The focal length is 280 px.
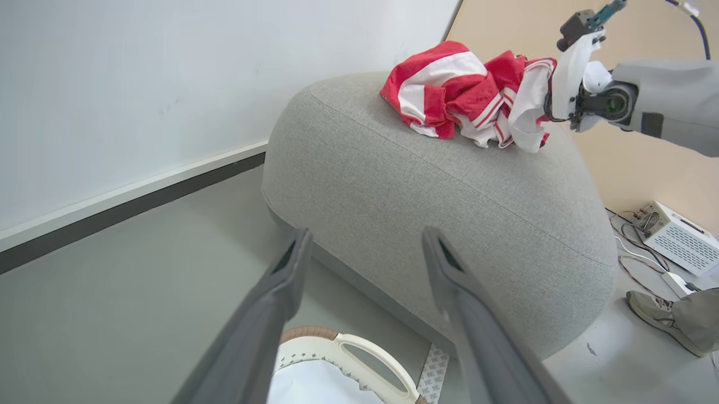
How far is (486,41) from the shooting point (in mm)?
1394

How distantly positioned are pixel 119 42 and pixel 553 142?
70.1 cm

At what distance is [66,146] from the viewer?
1.217ft

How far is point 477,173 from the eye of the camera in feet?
1.175

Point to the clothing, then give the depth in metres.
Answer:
(449, 90), 0.355 metres

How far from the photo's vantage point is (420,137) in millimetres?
380

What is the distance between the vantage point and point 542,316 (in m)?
0.341

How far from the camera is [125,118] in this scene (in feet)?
1.377

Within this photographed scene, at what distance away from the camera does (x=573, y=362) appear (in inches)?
24.21

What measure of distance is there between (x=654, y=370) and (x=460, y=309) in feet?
3.356

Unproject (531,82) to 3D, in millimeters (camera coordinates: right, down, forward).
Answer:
(204, -158, 320)

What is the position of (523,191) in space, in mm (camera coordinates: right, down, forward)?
(212, -29, 353)

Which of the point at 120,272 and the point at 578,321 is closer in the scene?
the point at 578,321

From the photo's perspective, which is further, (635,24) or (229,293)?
(635,24)

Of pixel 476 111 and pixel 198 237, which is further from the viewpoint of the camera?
pixel 198 237

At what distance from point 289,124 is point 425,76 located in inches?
8.34

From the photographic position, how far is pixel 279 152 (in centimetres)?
44.6

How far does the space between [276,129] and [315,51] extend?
38.2cm
